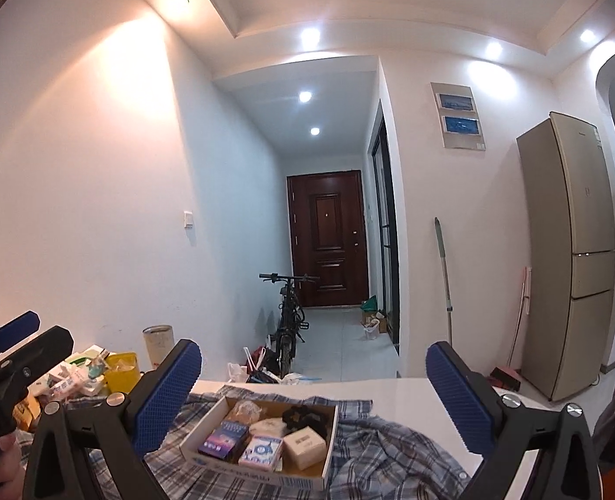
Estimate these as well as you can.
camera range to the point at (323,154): 4.09 m
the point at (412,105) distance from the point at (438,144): 0.32 m
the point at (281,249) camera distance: 3.84 m
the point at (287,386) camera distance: 0.62 m
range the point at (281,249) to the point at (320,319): 1.14 m
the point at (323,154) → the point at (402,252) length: 2.88 m
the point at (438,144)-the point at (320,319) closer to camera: the point at (438,144)
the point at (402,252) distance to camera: 1.69 m
